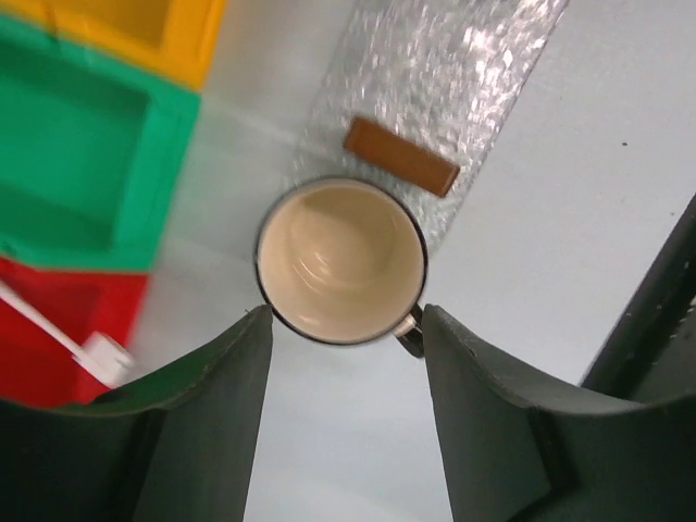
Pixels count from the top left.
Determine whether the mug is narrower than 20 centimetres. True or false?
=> true
